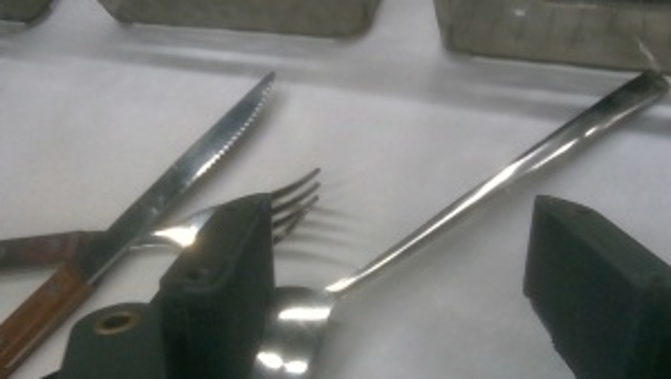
Tell me the distance from the viewpoint to point (x=414, y=256). Answer in a sentence.
Answer: Point (x=414, y=256) is at a depth of 6.3 inches.
Give me the direct distance from the wooden-handled knife seen at (x=185, y=178) to point (x=138, y=160). Answer in a sentence.
Answer: The wooden-handled knife seen at (x=185, y=178) and point (x=138, y=160) sit about 1.5 inches from each other.
I'm trying to tell which is farther from the camera, the wooden-handled knife seen at (x=185, y=178) or the spoon seen at (x=465, y=205). Answer in a sentence.
Answer: Of the wooden-handled knife seen at (x=185, y=178) and the spoon seen at (x=465, y=205), the more remote from the camera is the wooden-handled knife.
17 inches: is point (x=111, y=45) farther than that from the camera? True or false?
Answer: False.
Find the depth of point (x=138, y=160). Answer in a sentence.
Answer: The range from the camera to point (x=138, y=160) is 8.5 inches.
Please report the distance between the lens and point (x=216, y=243). Answer in a sentence.
Answer: The distance from the camera to point (x=216, y=243) is 3.2 inches.
